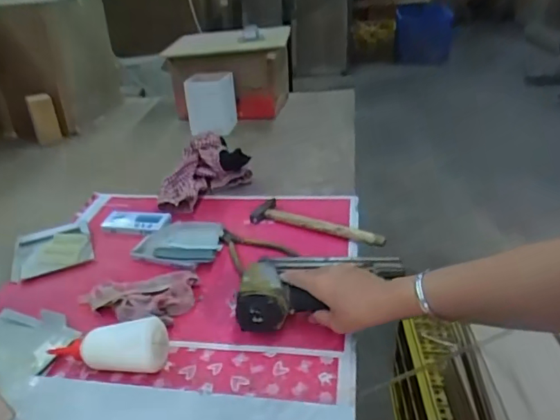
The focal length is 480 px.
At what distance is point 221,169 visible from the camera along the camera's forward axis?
1.014 m

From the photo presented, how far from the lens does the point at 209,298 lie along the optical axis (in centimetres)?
72.1

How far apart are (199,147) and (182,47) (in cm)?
53.6

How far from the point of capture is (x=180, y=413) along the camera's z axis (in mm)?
523

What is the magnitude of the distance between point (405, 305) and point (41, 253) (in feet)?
2.097

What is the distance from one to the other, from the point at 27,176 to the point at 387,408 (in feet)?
3.668

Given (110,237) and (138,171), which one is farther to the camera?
(138,171)

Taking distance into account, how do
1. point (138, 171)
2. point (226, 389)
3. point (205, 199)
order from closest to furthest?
point (226, 389), point (205, 199), point (138, 171)

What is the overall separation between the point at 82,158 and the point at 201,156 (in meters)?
0.497

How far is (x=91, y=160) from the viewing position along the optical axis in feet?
4.541

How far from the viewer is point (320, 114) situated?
158.2 centimetres

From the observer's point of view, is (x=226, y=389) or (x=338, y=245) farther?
(x=338, y=245)

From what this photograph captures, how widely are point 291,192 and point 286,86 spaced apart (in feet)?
2.291

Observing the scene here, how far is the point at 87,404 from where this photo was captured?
1.731ft

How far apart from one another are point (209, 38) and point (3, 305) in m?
1.067

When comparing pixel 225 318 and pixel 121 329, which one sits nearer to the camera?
pixel 121 329

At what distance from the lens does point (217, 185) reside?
1.034 m

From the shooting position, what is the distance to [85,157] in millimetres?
1369

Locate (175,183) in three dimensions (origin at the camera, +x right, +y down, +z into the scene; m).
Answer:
(-0.220, -0.057, 1.007)

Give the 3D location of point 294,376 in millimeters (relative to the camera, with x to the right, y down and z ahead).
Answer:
(17, 197, 574)

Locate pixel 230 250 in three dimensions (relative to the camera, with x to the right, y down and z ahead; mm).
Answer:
(-84, 68, 811)

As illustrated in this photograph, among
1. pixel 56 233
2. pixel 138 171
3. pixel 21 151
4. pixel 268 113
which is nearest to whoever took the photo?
pixel 56 233

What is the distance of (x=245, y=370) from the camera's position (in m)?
0.588
